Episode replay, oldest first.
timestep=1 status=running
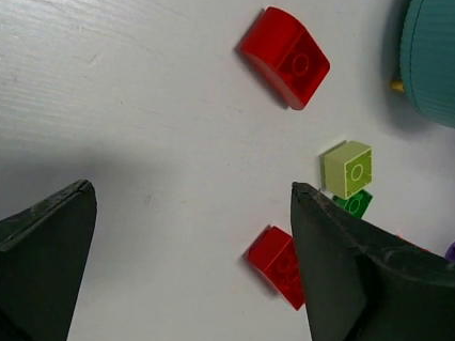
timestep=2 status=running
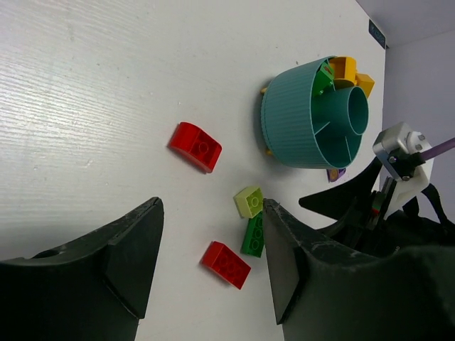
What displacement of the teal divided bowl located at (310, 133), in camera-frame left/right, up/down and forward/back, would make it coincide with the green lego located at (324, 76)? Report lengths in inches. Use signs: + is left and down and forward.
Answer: (-0.8, -2.7, +0.2)
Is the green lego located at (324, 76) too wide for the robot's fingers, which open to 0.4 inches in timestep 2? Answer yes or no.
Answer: yes
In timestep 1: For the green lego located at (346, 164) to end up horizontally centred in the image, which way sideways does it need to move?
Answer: left
